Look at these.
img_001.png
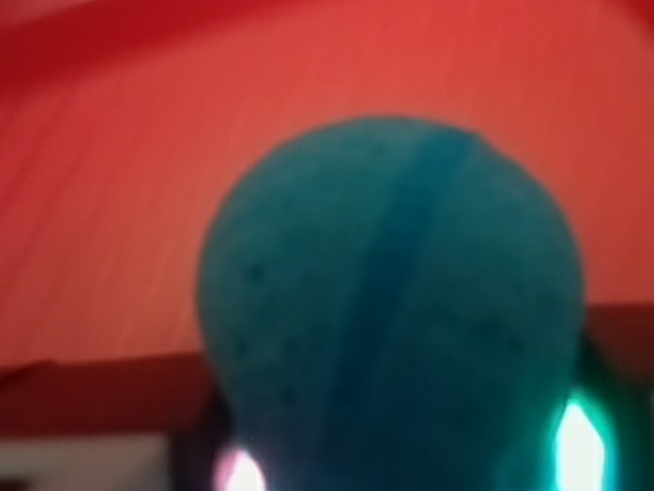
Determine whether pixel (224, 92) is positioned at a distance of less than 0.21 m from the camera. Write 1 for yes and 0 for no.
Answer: 1
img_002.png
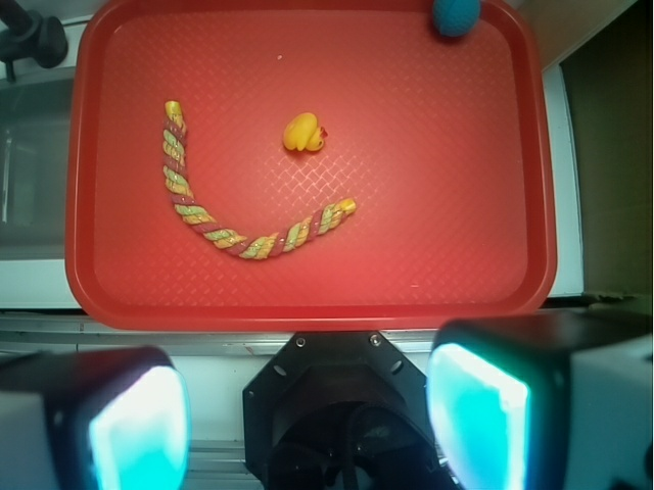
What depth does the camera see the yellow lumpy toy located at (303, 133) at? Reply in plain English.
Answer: The range from the camera to the yellow lumpy toy located at (303, 133) is 0.274 m.
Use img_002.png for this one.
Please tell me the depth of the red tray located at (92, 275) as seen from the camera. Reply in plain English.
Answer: Looking through the camera, the red tray located at (92, 275) is about 0.283 m away.
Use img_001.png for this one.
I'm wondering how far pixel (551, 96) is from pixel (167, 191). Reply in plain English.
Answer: The direct distance between pixel (167, 191) and pixel (551, 96) works out to 0.079 m.
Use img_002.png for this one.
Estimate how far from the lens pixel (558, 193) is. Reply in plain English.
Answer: The photo places pixel (558, 193) at a depth of 0.299 m.
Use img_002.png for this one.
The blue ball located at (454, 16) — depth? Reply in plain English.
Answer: The camera's distance to the blue ball located at (454, 16) comes out to 0.270 m.
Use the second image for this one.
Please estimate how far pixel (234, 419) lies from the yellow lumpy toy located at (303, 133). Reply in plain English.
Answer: The real-world distance between pixel (234, 419) and the yellow lumpy toy located at (303, 133) is approximately 0.247 m.
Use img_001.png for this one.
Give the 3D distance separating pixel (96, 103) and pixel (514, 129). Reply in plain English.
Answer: Pixel (96, 103) and pixel (514, 129) are 0.082 m apart.
